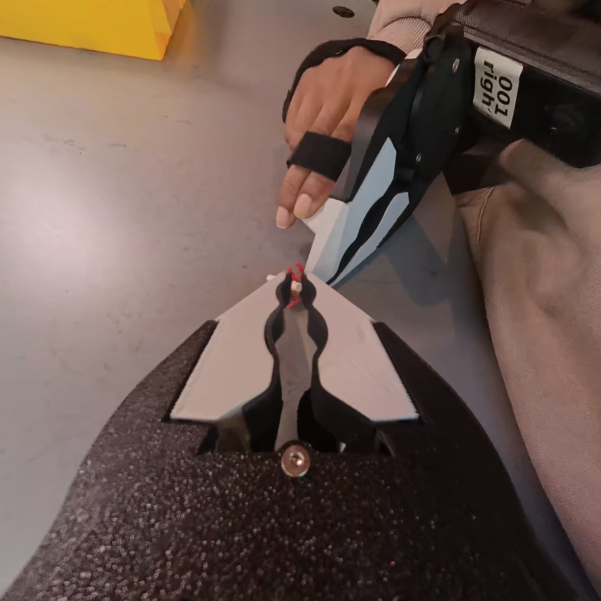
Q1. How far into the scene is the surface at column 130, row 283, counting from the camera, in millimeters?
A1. 172 mm

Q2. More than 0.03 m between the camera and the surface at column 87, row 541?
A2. Yes

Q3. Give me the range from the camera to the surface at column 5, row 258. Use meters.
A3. 0.167 m

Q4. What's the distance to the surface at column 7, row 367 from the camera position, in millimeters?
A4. 142 mm

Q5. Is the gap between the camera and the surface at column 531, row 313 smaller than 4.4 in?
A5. No

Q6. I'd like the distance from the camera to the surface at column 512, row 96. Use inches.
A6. 5.2 in

